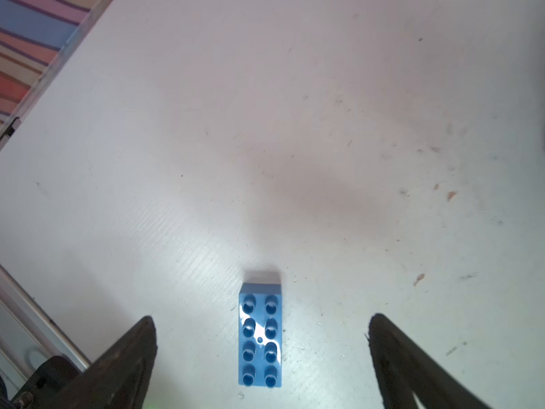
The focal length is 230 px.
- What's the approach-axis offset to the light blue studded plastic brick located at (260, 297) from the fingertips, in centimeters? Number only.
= 5.7
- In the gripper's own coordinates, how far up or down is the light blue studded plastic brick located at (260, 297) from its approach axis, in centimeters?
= down: 4.4
